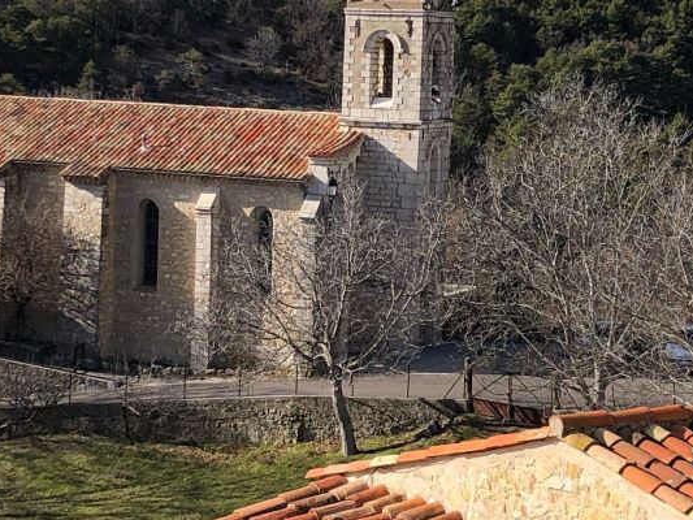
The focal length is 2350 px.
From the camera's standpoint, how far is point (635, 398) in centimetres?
3483

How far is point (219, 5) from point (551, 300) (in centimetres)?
3922

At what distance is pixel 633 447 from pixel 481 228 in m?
30.7

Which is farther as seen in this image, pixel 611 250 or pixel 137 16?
pixel 137 16

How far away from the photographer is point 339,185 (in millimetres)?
37970

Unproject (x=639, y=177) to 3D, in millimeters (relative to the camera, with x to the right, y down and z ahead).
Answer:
(5560, -1569, 44602)

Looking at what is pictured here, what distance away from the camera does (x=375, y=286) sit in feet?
124

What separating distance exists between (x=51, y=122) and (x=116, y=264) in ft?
9.63

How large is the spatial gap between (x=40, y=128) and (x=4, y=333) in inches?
143

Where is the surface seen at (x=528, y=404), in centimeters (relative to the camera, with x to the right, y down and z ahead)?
(279, 222, 3599)

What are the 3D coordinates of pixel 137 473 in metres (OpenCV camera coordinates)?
(-3.03, 3.10, 34.04)

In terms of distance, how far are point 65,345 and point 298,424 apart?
5814mm

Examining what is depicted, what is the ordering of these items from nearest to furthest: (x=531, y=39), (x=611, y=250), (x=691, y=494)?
1. (x=691, y=494)
2. (x=611, y=250)
3. (x=531, y=39)

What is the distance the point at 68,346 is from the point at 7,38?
2513 centimetres

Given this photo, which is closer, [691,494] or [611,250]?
[691,494]

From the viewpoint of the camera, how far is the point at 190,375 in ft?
127

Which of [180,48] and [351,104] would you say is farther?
[180,48]

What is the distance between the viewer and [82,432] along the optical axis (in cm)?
3608

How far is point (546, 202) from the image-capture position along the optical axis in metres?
42.2

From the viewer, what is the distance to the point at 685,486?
9.60 meters

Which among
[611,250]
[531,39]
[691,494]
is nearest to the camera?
[691,494]

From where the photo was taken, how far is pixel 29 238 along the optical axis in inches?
1561

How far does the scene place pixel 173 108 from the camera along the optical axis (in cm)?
4079
